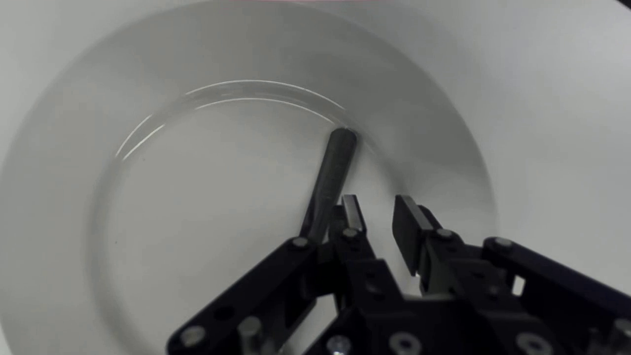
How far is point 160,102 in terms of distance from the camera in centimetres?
18.5

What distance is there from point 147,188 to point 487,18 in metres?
0.22

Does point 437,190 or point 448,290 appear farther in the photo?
point 437,190

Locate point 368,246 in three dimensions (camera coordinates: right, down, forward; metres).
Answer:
(0.020, 0.024, 0.116)

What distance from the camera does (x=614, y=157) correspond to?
0.20 m

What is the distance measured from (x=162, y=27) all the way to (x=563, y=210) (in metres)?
0.25

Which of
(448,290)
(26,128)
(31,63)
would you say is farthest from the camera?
(31,63)

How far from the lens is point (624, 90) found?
20.0cm

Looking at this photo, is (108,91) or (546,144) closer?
(108,91)

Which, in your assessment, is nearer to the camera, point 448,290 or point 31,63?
point 448,290

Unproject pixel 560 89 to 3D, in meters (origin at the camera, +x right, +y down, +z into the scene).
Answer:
(0.148, -0.052, 0.200)

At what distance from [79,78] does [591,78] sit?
0.28 metres

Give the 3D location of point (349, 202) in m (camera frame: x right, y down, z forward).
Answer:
(0.018, 0.012, 0.154)

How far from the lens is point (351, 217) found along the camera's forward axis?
0.14 meters

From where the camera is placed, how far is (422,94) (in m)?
0.18

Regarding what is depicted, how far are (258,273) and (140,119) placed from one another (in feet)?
0.42

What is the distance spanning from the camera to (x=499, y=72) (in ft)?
0.65

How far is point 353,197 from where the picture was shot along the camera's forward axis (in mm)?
159

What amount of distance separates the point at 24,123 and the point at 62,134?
0.02 meters

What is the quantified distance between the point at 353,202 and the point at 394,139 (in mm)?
55

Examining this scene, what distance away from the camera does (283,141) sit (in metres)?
0.19

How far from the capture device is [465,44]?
0.20 m

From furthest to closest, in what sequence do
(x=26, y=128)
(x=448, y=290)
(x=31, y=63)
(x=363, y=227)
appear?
(x=31, y=63)
(x=26, y=128)
(x=363, y=227)
(x=448, y=290)
